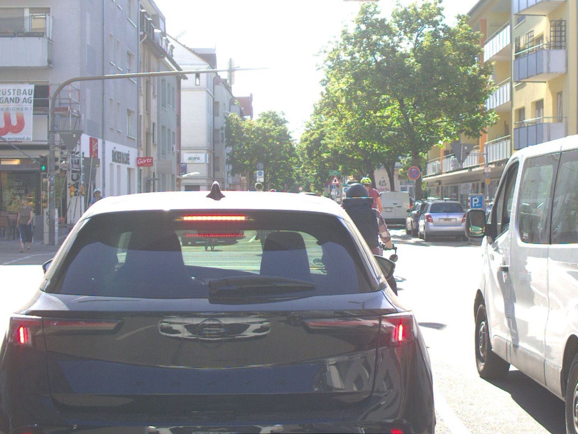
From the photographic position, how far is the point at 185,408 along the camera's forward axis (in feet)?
14.6

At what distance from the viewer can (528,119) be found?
193ft

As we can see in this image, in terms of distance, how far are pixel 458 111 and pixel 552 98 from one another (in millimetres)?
4080

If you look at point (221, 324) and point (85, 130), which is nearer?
point (221, 324)

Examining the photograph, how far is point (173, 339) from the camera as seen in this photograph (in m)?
4.56

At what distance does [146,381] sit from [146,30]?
192 feet

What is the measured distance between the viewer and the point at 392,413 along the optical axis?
4630 mm

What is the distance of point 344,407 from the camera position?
4569mm

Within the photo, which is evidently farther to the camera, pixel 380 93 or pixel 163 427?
pixel 380 93

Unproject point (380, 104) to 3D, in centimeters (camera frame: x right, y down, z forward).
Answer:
(433, -529, 5849)

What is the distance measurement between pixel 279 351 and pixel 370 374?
362 mm

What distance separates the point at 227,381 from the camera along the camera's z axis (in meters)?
4.52

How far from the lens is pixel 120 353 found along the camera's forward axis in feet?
15.2

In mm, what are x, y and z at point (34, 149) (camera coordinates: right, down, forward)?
(-9613, -2526, 46922)

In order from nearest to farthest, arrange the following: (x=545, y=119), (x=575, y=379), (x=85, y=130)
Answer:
(x=575, y=379), (x=85, y=130), (x=545, y=119)

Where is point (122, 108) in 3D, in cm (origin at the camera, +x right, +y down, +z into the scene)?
(-739, -477, 5498)

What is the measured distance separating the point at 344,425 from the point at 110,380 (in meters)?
0.89

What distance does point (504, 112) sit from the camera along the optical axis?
59883mm

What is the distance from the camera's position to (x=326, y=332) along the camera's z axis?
183 inches

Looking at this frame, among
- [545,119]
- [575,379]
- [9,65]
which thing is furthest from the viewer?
[545,119]

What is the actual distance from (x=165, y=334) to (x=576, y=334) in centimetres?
345

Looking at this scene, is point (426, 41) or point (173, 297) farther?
point (426, 41)

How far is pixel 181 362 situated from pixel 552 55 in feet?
146
